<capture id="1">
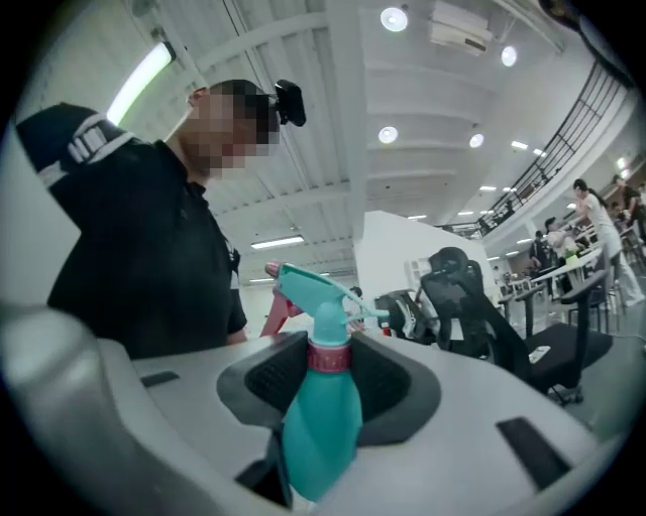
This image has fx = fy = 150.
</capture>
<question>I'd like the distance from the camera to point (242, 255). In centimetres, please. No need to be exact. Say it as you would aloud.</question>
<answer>four hundred thirty-two centimetres</answer>
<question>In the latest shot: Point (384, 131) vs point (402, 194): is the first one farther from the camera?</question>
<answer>no</answer>
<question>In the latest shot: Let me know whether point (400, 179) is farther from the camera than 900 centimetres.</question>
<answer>no</answer>
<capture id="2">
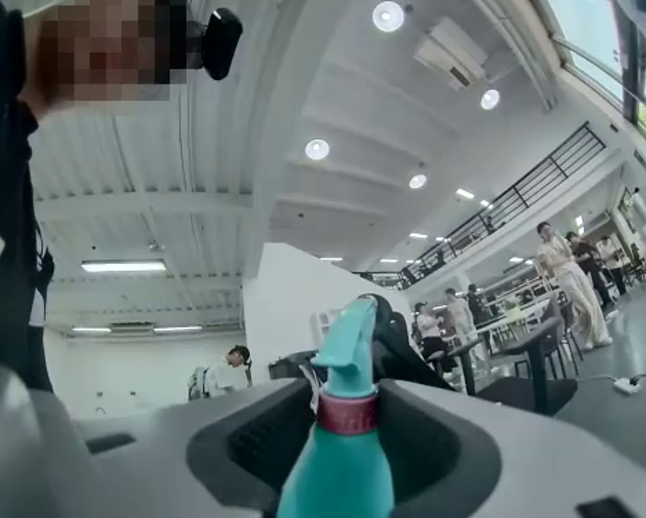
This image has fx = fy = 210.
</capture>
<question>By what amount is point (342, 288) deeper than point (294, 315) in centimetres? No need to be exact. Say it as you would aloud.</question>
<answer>ninety-two centimetres</answer>
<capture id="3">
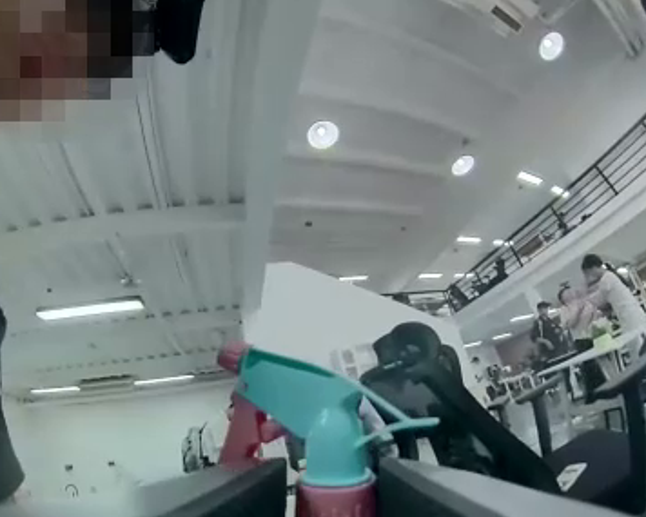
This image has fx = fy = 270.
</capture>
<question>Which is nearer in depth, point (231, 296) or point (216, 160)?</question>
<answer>point (216, 160)</answer>
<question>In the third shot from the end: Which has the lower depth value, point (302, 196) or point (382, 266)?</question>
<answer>point (302, 196)</answer>
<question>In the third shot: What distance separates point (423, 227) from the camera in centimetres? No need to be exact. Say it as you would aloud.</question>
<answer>seven hundred twenty-two centimetres</answer>
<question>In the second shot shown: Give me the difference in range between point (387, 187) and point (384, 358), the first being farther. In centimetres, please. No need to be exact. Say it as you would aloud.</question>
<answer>five hundred twelve centimetres</answer>
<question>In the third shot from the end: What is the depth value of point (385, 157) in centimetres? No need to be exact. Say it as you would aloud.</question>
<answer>four hundred thirty-nine centimetres</answer>
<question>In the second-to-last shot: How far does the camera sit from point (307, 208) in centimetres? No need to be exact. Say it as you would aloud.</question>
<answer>six hundred twenty-seven centimetres</answer>
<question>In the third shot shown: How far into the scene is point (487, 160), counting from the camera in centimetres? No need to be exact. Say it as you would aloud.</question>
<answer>five hundred eighty-seven centimetres</answer>
